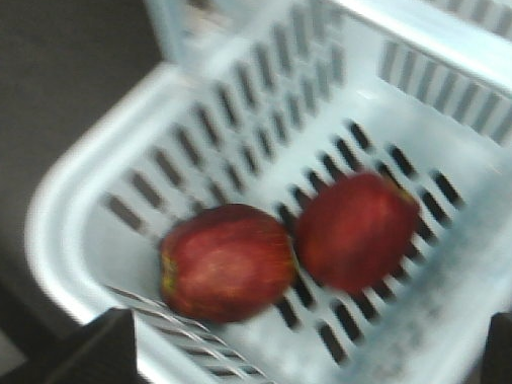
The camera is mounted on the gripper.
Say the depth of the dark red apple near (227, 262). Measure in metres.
0.285m

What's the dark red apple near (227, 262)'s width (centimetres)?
7.7cm

